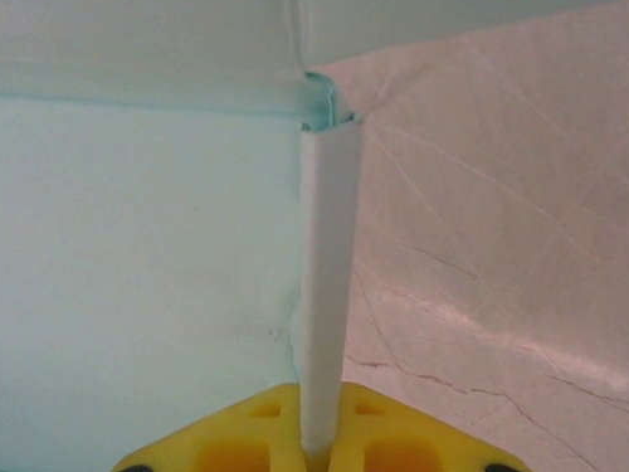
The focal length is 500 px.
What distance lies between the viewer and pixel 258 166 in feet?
0.33

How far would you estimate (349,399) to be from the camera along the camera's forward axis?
84 millimetres

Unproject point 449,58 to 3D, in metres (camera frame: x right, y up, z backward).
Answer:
(0.035, 0.046, -0.127)

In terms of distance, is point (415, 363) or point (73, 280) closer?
point (73, 280)

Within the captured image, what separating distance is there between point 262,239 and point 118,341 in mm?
44

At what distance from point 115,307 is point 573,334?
0.11 metres

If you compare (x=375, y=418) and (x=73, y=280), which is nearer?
(x=375, y=418)

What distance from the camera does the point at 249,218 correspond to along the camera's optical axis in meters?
0.10

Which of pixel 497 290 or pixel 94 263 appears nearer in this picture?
pixel 94 263

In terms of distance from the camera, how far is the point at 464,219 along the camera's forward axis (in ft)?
0.45

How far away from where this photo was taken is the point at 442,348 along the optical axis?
154 mm

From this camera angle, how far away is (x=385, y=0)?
109 millimetres

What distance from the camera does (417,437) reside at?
0.07 meters

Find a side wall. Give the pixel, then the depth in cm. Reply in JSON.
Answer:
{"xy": [325, 262], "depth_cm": 6.0}

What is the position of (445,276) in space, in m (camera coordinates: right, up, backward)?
(0.039, -0.012, -0.146)

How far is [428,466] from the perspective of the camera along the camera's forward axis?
71mm

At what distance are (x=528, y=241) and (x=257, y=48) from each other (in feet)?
0.27

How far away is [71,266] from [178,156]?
3.8cm
